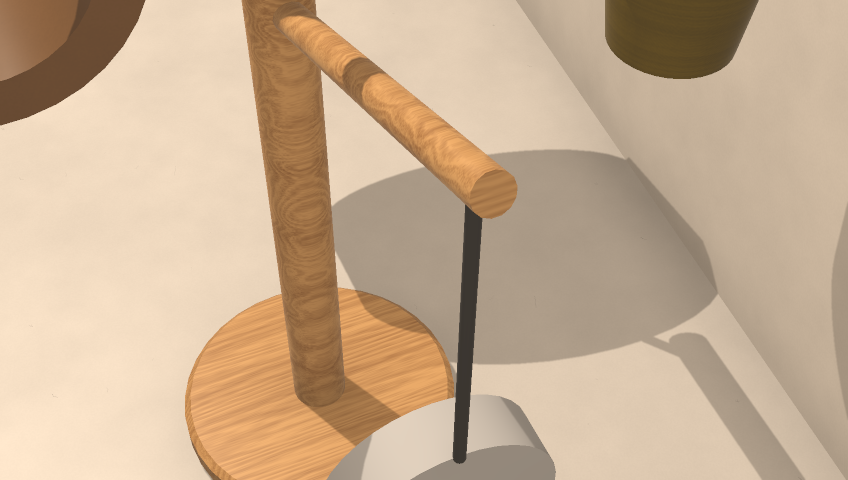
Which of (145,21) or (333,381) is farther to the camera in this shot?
(145,21)

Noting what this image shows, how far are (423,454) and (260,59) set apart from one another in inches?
5.29

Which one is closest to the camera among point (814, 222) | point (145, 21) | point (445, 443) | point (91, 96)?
point (445, 443)

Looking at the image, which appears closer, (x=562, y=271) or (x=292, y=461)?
(x=292, y=461)

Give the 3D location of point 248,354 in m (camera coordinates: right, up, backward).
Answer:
(-0.081, -0.053, -0.511)

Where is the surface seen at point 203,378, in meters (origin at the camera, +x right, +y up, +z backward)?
(-0.100, -0.063, -0.501)

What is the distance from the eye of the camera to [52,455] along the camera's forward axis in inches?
19.28

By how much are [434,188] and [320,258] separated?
19.2cm

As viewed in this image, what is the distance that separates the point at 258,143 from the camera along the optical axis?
62.8 centimetres

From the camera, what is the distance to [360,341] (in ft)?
1.693

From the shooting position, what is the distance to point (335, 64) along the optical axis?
28.9cm

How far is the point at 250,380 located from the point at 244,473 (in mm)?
48

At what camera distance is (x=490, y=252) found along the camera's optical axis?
1.881 ft

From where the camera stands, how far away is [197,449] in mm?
479

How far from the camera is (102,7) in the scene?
1.058 feet

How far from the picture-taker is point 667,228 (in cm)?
58.6

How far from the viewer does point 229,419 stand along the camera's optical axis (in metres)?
0.487

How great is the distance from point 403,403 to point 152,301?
5.67 inches

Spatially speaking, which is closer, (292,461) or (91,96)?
(292,461)

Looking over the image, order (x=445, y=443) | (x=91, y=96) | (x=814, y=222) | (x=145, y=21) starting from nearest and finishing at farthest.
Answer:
(x=445, y=443) < (x=814, y=222) < (x=91, y=96) < (x=145, y=21)

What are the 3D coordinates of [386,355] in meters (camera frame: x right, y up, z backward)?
(-0.017, -0.053, -0.511)

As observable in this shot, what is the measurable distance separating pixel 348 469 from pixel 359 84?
11.4cm

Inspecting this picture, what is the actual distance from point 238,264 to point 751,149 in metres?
0.257
